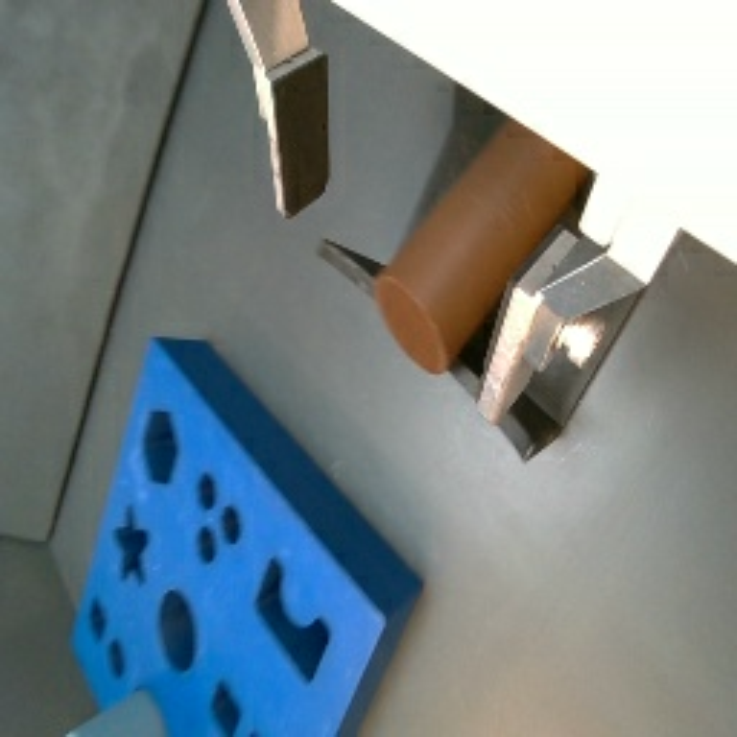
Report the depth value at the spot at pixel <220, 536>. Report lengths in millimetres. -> Approx. 291 mm
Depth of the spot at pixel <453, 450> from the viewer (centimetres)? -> Approx. 26.0 cm
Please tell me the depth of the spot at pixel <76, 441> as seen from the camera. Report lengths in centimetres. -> Approx. 48.2 cm
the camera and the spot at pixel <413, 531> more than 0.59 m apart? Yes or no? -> No
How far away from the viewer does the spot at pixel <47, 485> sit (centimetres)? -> Approx. 48.5 cm
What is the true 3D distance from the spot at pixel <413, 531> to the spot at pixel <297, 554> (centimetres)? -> Approx. 7.0 cm
